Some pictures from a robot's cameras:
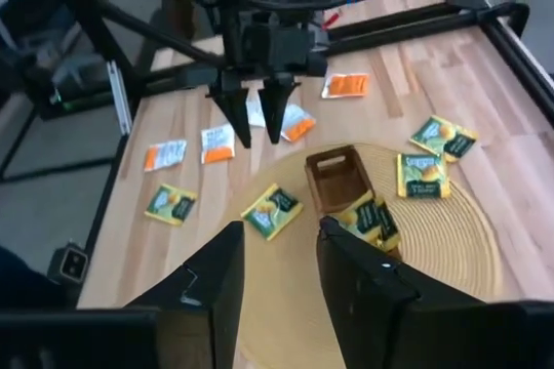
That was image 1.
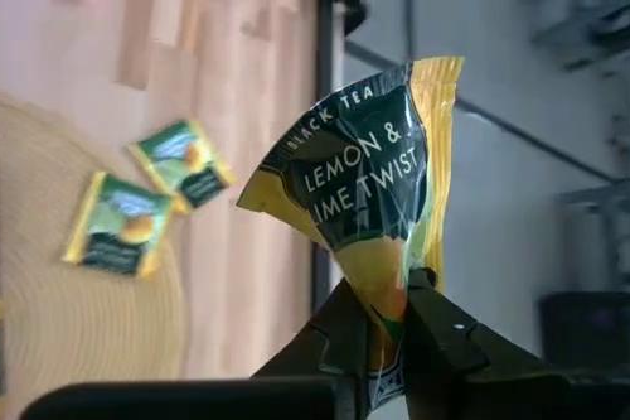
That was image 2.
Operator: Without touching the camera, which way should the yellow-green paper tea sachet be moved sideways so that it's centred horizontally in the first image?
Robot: left
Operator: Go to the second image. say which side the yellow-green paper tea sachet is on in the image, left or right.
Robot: left
